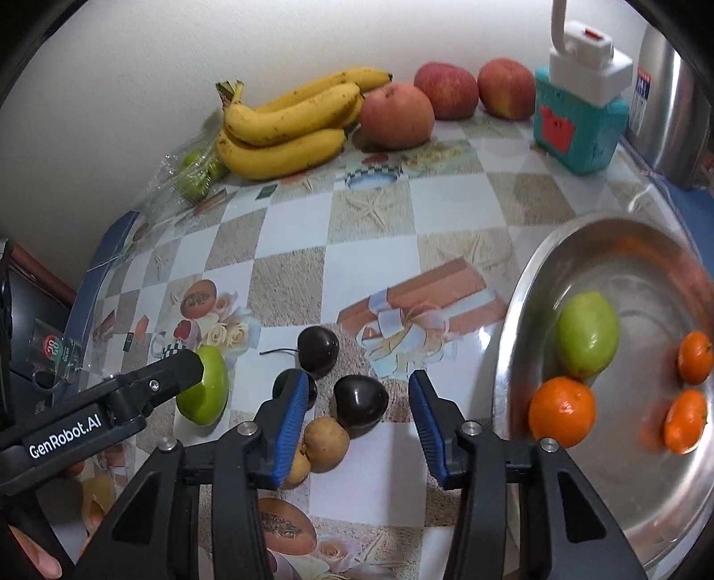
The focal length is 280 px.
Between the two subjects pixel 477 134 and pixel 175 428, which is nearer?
pixel 175 428

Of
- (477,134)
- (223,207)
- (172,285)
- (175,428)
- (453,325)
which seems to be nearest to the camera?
(453,325)

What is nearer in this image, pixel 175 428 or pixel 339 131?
pixel 175 428

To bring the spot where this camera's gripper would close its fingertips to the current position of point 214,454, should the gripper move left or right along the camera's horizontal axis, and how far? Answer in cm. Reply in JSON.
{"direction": "left", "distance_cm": 4.5}

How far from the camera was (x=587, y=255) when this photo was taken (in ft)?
0.412

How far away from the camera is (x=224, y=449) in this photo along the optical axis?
0.064 metres

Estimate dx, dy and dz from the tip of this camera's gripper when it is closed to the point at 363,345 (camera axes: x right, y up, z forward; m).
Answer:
(0.003, 0.014, 0.034)

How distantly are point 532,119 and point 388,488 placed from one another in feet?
1.253

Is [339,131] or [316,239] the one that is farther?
[339,131]

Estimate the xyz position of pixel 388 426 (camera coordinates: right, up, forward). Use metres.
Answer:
(0.018, -0.065, 0.140)

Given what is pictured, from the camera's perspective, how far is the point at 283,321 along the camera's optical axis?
188 mm

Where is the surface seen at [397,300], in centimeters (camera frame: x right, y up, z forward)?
(2.6, 0.4, 16.8)

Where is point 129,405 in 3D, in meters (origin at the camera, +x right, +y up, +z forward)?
(-0.084, -0.037, 0.071)

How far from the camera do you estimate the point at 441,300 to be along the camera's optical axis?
6.30 inches

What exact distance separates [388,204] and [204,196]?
26.8 centimetres

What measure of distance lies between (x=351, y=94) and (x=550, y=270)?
0.778ft

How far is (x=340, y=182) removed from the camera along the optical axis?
0.760 ft

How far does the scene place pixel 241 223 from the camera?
0.250 m

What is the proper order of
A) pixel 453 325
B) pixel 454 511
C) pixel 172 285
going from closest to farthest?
pixel 454 511
pixel 453 325
pixel 172 285

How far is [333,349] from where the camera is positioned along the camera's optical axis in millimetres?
151

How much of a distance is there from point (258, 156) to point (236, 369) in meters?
0.221

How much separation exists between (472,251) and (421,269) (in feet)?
0.122

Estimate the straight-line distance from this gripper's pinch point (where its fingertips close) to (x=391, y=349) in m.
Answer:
0.036

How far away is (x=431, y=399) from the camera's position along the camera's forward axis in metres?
0.094

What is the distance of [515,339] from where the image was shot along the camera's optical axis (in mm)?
109

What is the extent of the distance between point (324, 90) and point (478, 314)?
276mm

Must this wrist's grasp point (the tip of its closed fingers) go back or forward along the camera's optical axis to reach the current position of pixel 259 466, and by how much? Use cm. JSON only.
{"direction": "back", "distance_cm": 6.4}
